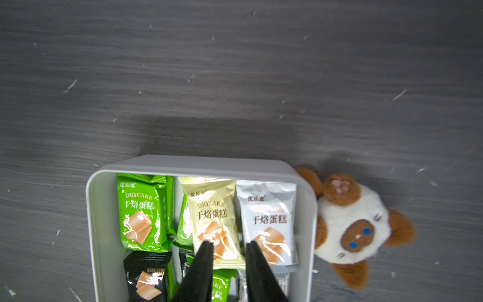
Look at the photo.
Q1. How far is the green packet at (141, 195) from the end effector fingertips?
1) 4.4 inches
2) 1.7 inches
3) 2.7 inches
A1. 1) 4.4 inches

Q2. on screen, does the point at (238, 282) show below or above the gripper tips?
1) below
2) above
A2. 1) below

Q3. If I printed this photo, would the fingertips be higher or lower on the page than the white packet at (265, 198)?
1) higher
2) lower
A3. 2) lower

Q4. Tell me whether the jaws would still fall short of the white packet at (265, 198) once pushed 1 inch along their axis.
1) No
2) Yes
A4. 2) Yes

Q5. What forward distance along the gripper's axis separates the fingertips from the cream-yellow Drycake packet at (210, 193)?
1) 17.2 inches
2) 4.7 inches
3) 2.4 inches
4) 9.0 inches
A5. 3) 2.4 inches

